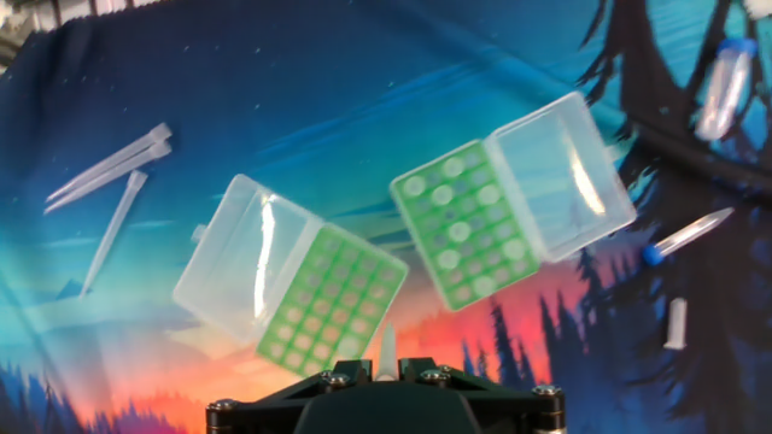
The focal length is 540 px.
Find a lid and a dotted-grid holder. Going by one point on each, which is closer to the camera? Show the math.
Lid: pixel (561, 182), depth ≈ 59.9 cm
Dotted-grid holder: pixel (475, 251), depth ≈ 46.6 cm
Comparison: 46.6 < 59.9
Answer: dotted-grid holder
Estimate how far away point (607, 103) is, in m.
0.595
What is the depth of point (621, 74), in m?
0.595
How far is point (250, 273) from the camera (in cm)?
59.8
